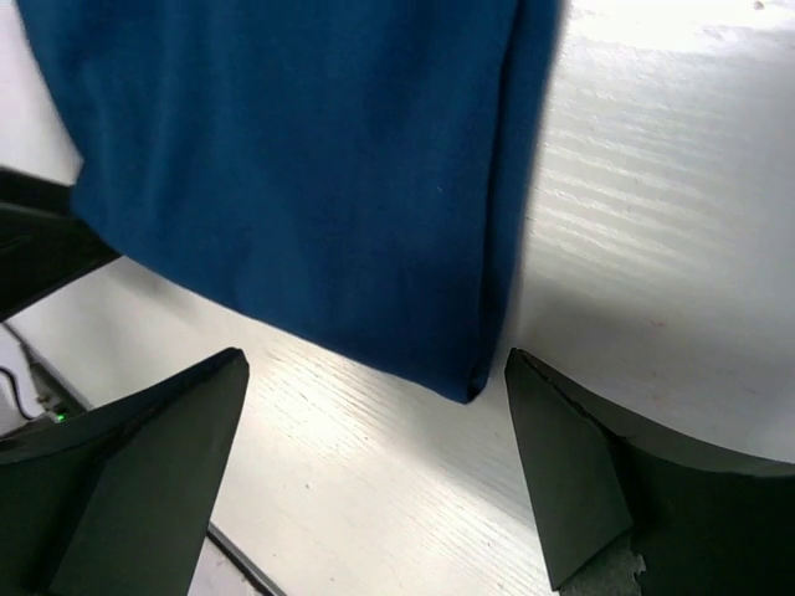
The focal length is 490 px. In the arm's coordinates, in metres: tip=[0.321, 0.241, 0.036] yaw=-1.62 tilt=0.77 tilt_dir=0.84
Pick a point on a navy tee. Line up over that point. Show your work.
Navy tee: at (311, 174)
Going straight down, the gripper lands at: (403, 342)
Offset right in the picture ~ -0.039 m
Offset up in the picture ~ 0.049 m
Picture right, in the arm's axes = (cos(yaw), sin(yaw)) = (cos(-1.62), sin(-1.62)) = (-0.049, -0.999)
Picture up, in the arm's axes = (-sin(yaw), cos(yaw)) = (0.999, -0.049)
Move = offset right * picture right + offset up * picture up = -0.039 * (-0.049, -0.999) + 0.049 * (0.999, -0.049) = (0.051, 0.037) m
New position = tip + move = (0.321, 0.241) + (0.051, 0.037) = (0.372, 0.278) m
Distance to move = sqrt(0.051**2 + 0.037**2) = 0.063 m
Lined up to begin with (within 0.02 m)? 0.063 >= 0.02, so no
